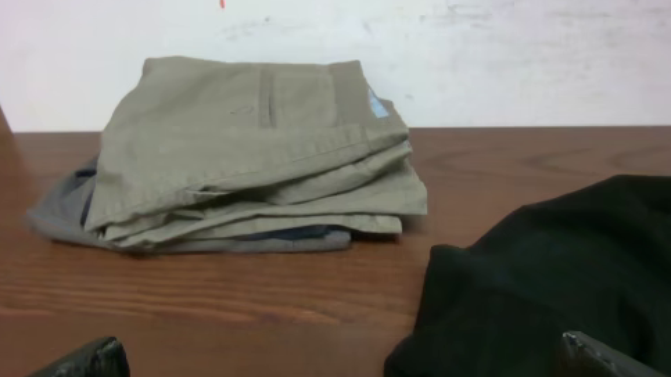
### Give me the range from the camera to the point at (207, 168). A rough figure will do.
The camera sees the point at (207, 168) at a depth of 14 inches.

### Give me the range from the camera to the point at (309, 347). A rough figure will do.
The camera sees the point at (309, 347) at a depth of 12 inches.

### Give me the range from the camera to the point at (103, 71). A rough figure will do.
The camera sees the point at (103, 71) at a depth of 24 inches.

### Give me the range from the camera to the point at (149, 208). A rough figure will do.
The camera sees the point at (149, 208) at a depth of 14 inches.

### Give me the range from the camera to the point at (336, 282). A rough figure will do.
The camera sees the point at (336, 282) at a depth of 14 inches.

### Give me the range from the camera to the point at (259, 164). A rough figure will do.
The camera sees the point at (259, 164) at a depth of 15 inches.

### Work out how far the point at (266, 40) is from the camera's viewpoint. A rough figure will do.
The distance between the lens and the point at (266, 40) is 23 inches.

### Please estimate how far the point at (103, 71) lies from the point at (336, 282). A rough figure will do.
Going straight from the point at (103, 71) to the point at (336, 282) covers 18 inches.

